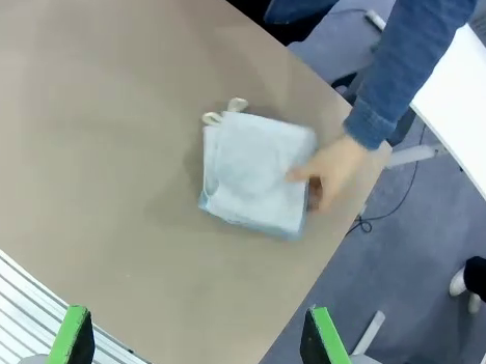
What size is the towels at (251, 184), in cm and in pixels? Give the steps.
Actual size ~ 17.8 cm
Opposite edges: (242, 225), (267, 118)
Size in pixels = sqrt((267 - 242)**2 + (225 - 118)**2) = 110 px
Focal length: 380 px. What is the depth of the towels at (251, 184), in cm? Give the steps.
Distance = focal length * actual size / size in pixels = 380 * 17.8 / 110 = 61.5 cm
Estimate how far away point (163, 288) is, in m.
0.593
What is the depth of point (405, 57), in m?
0.425
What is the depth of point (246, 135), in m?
0.587
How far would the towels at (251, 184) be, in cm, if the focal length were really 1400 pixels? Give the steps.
Distance = focal length * actual size / size in pixels = 1400 * 17.8 / 110 = 226.5 cm
